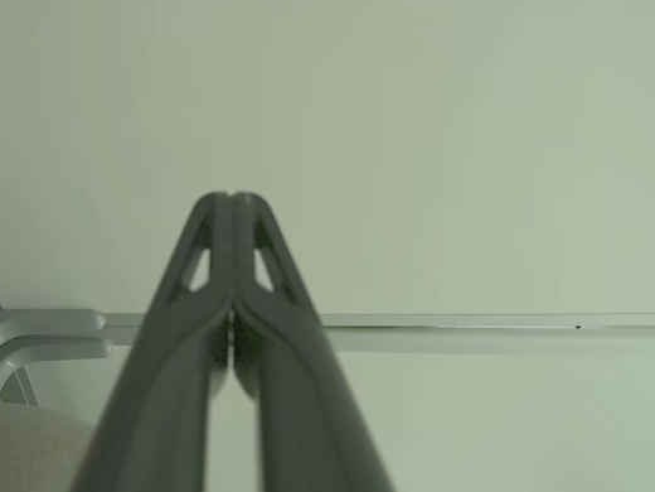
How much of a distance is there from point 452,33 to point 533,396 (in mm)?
631

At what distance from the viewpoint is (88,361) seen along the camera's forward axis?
38.54 inches

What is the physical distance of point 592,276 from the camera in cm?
89.9

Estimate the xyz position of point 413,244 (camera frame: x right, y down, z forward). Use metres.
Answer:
(0.111, -0.005, 0.847)

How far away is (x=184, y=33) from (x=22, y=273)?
45.1cm

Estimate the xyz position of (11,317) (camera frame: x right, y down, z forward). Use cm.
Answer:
(-47.9, 11.3, 88.6)

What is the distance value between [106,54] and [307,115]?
0.239 m

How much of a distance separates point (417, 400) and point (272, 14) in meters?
0.678

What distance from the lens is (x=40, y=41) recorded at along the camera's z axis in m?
0.613

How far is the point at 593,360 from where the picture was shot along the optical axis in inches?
39.24

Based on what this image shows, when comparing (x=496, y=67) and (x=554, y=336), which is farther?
(x=554, y=336)

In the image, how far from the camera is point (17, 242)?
0.804 m

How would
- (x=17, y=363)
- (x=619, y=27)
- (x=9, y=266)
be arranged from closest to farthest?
(x=619, y=27) < (x=9, y=266) < (x=17, y=363)

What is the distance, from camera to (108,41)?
622 mm

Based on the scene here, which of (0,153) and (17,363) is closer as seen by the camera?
(0,153)

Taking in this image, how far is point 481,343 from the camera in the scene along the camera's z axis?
968 mm

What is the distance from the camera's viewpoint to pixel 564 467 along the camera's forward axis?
1.187 metres

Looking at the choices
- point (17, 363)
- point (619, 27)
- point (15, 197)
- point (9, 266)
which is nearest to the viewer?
point (619, 27)

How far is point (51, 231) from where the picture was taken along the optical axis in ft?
2.603

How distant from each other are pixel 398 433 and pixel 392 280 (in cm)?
34.7

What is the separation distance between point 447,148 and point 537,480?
0.739 m

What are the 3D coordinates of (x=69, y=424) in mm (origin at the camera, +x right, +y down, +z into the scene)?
(-297, 209, 696)

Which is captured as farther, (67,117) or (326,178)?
(326,178)
